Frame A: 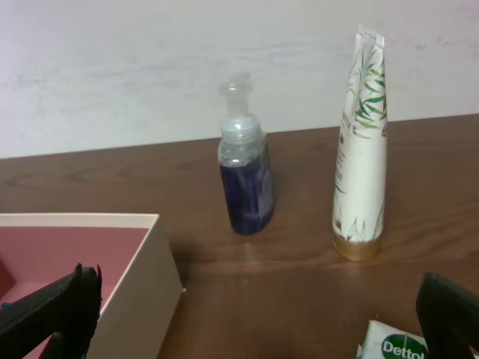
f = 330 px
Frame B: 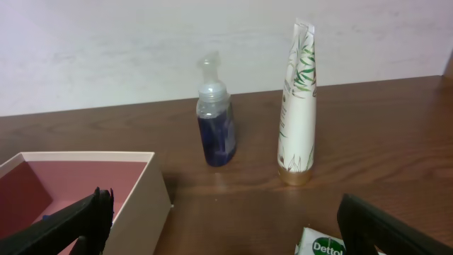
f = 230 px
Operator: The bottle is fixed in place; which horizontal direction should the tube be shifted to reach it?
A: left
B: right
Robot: A
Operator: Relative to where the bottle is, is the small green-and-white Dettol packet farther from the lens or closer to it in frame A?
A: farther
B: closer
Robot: B
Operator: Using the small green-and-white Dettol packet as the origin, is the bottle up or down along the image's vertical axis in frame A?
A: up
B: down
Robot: A
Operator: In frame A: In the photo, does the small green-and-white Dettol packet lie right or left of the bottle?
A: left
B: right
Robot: B
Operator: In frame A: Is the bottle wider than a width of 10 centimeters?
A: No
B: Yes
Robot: A
